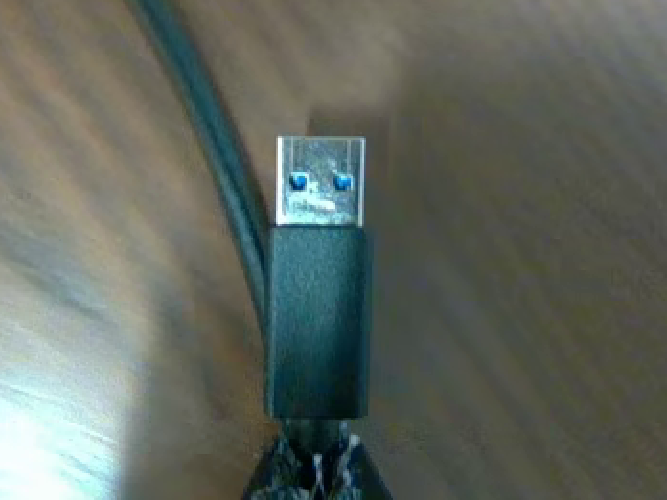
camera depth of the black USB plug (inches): 3
